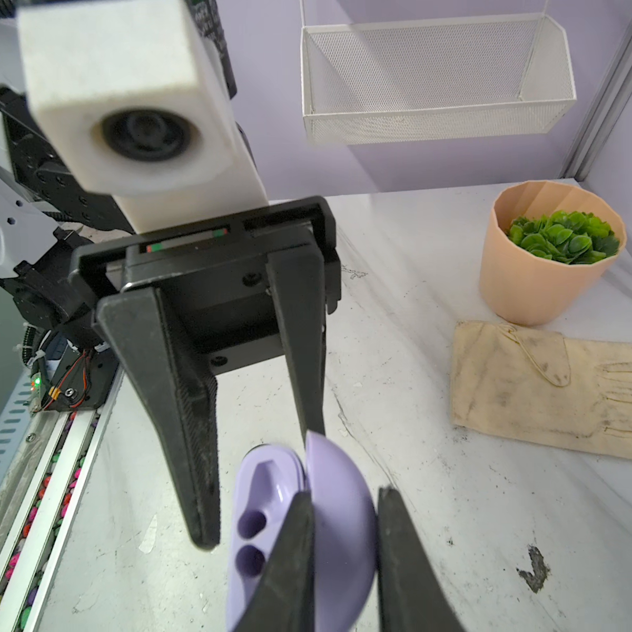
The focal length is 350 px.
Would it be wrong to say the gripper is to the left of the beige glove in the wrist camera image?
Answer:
no
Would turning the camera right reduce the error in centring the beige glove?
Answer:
yes
